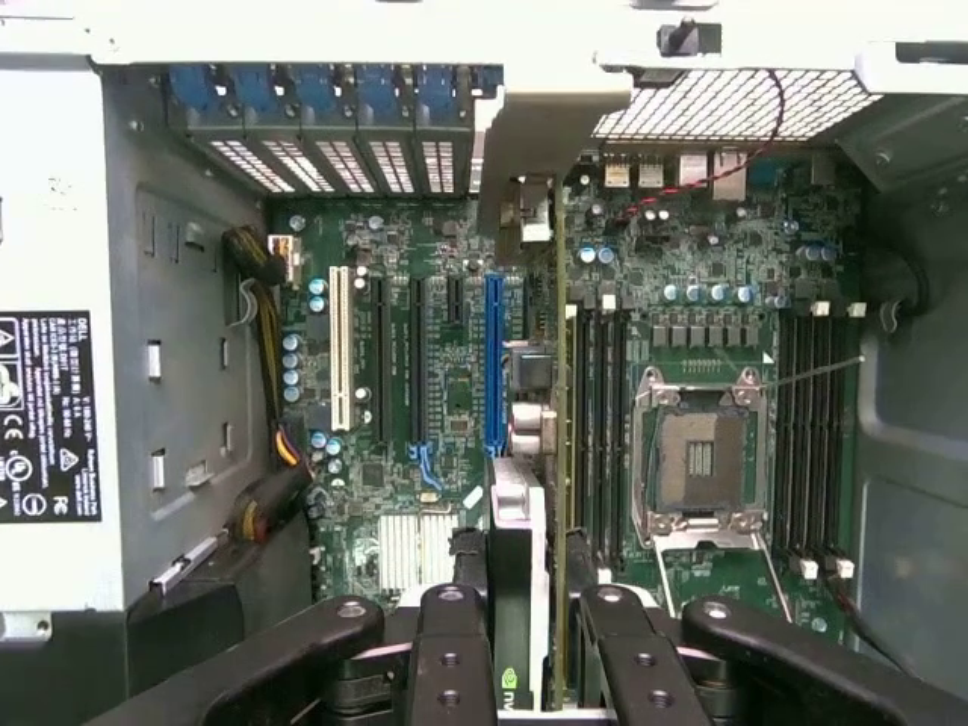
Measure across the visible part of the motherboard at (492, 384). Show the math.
True size ≈ 31.6 cm
Opposite edges: (285, 375), (851, 401)
Size in pixels = √((851 − 285)² + (401 − 375)²) = 567 px
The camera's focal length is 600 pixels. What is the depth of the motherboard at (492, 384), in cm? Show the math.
Distance = focal length × true size / size in pixels = 600 × 31.6 / 567 = 33.4 cm
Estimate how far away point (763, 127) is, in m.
0.27
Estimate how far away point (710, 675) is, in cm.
9.4
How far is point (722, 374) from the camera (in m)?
0.33
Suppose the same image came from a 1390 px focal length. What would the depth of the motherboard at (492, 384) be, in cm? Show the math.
Distance = focal length × true size / size in pixels = 1390 × 31.6 / 567 = 77.5 cm
